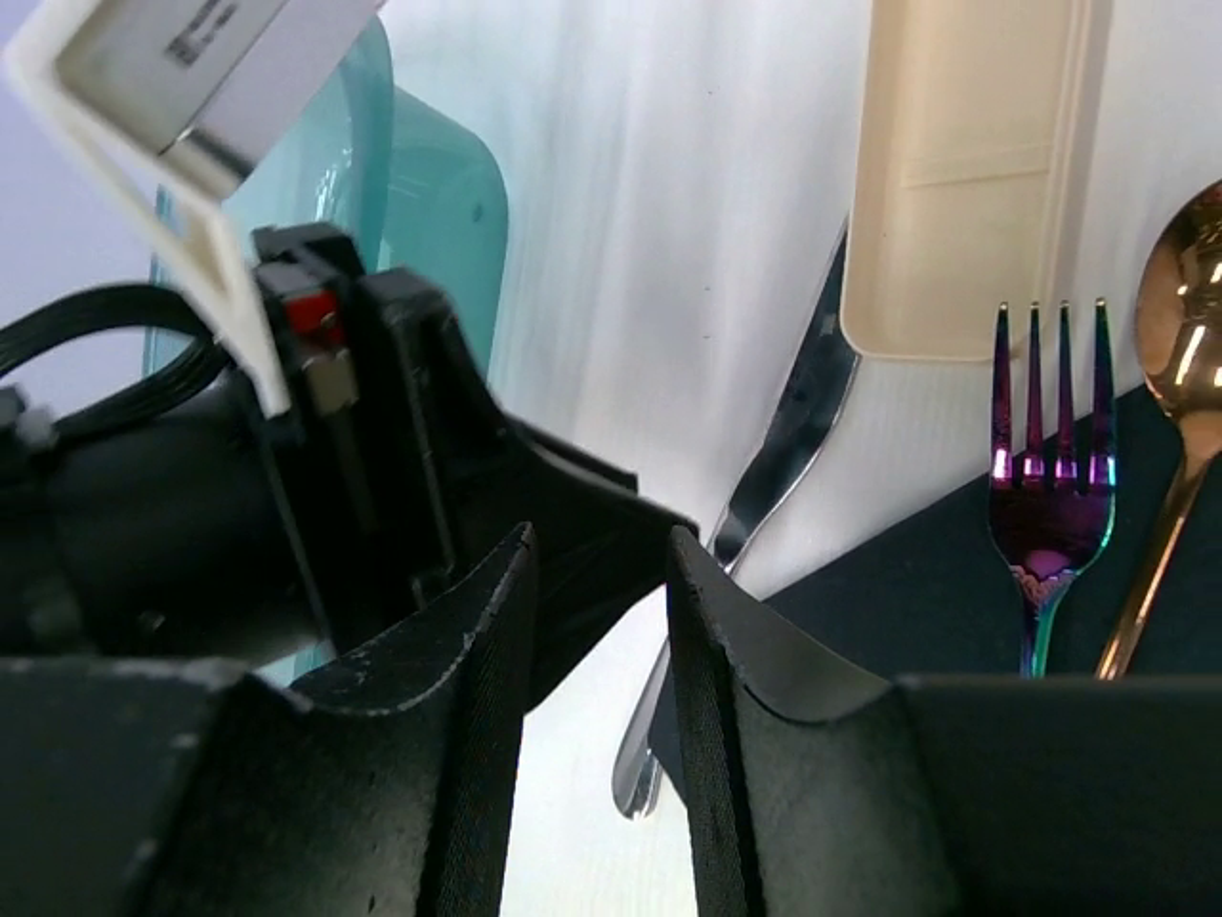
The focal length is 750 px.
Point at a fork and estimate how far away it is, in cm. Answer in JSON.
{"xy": [1051, 511], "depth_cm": 17.6}
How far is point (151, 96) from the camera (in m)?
0.095
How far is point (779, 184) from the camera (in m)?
0.233
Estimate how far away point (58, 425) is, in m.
0.127
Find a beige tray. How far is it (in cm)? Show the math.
Location: (982, 86)
Edges: (858, 164), (1084, 188)
Apparent size = √((1084 - 858)² + (188 - 164)²) = 227 px
True size ≈ 5.8 cm
Distance = focal length × true size / apparent size = 750 × 5.8 / 227 = 19.2 cm
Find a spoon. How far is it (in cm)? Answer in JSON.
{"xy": [1180, 281], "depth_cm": 14.5}
